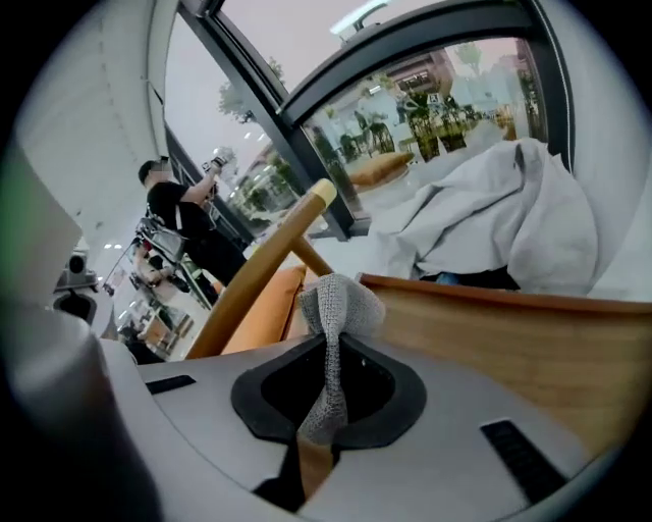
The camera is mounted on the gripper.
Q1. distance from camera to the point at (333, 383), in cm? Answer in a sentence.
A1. The camera is separated from the point at (333, 383) by 8.8 centimeters.

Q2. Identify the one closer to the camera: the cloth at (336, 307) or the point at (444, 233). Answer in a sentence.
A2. Of the two, the cloth at (336, 307) and the point at (444, 233), the one nearest the camera is the cloth at (336, 307).

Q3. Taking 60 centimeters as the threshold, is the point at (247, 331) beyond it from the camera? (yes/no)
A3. No.

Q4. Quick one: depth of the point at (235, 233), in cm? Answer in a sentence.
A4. The camera depth at the point at (235, 233) is 193.4 centimeters.

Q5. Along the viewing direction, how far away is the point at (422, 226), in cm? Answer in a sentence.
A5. The camera's distance to the point at (422, 226) comes out to 36.3 centimeters.

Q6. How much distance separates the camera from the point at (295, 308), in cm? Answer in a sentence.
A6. The distance from the camera to the point at (295, 308) is 50.3 centimeters.

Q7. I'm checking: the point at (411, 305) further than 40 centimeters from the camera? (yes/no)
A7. No.

